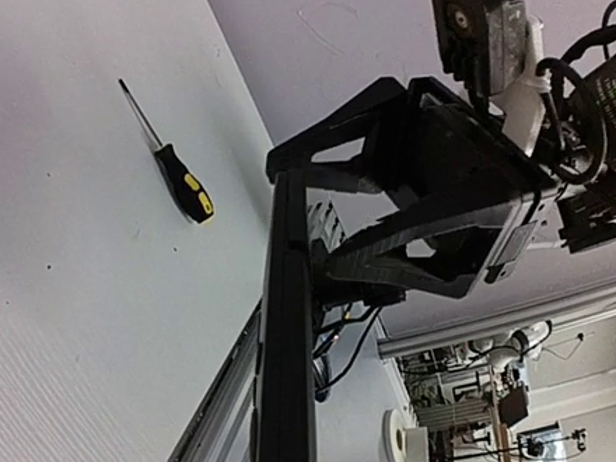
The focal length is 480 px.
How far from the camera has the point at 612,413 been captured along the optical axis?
4853 millimetres

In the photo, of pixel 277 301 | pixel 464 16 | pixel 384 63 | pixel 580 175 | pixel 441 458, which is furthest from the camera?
pixel 441 458

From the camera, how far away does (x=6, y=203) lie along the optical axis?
260mm

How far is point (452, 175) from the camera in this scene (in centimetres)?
22.6

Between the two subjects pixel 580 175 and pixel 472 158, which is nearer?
pixel 472 158

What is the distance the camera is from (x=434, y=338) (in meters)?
0.849

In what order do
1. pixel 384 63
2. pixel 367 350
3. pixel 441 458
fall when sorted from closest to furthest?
pixel 384 63
pixel 367 350
pixel 441 458

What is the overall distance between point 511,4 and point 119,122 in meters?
0.340

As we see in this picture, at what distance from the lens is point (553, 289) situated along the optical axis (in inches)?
30.67

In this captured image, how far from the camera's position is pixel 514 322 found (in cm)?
79.4

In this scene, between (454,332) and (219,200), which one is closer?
(219,200)

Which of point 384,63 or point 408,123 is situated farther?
point 384,63

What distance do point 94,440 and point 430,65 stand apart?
2.115 feet

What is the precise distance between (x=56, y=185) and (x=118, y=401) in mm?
159

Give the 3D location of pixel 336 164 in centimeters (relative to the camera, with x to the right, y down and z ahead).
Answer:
(1.5, -3.5, 25.1)

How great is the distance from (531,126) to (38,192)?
0.303 meters

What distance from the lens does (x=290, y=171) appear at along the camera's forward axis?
0.599 feet

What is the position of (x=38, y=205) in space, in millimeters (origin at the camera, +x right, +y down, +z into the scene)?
(-180, -19, 284)

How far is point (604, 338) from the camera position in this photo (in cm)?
478.2

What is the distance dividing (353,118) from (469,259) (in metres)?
0.086

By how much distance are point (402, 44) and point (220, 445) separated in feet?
1.926

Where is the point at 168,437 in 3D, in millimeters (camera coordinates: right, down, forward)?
(-107, 160, 335)

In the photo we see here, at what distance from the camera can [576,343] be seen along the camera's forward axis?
3.580 metres
